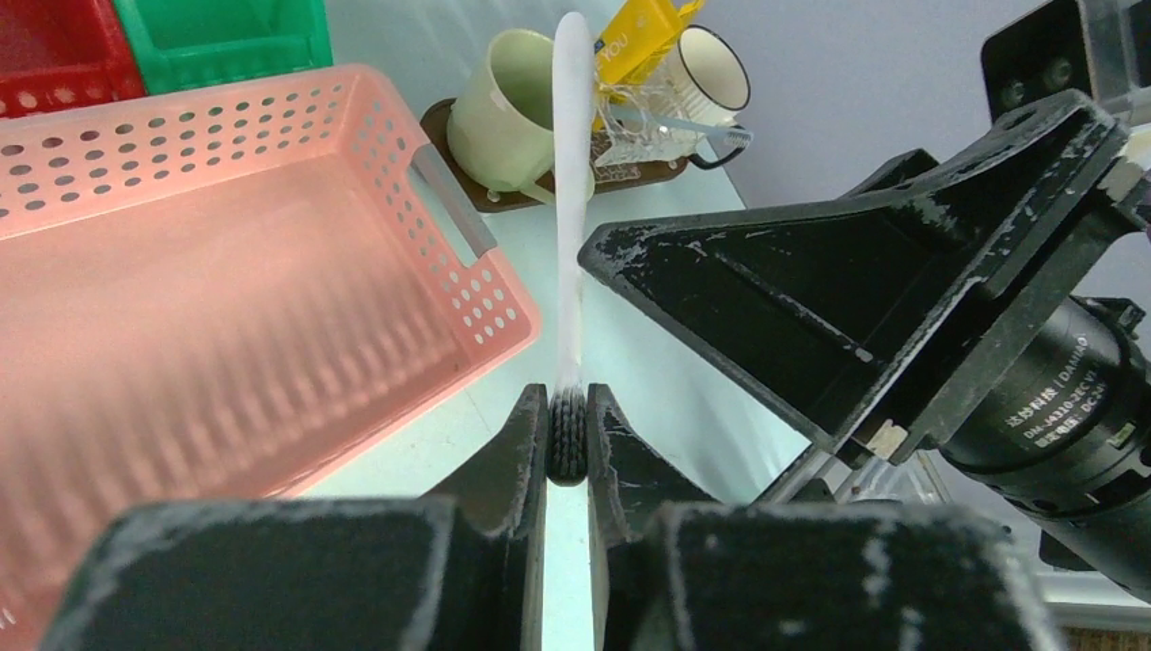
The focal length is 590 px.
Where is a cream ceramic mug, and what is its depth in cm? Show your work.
Pixel: (501, 141)
Endpoints: (500, 34), (500, 191)
Size in pixels = 191 - 34 = 157 px
Real size ≈ 10.9 cm
Distance = focal length · real size / size in pixels = 590 · 10.9 / 157 = 41.0 cm
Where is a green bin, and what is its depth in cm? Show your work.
Pixel: (185, 50)
Endpoints: (132, 47), (330, 47)
Size in pixels = 330 - 132 = 198 px
Real size ≈ 11.8 cm
Distance = focal length · real size / size in pixels = 590 · 11.8 / 198 = 35.2 cm
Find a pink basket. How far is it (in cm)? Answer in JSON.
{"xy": [250, 315], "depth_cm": 36.1}
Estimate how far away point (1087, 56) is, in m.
0.16
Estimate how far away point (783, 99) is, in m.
0.70
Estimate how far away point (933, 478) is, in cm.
69.7
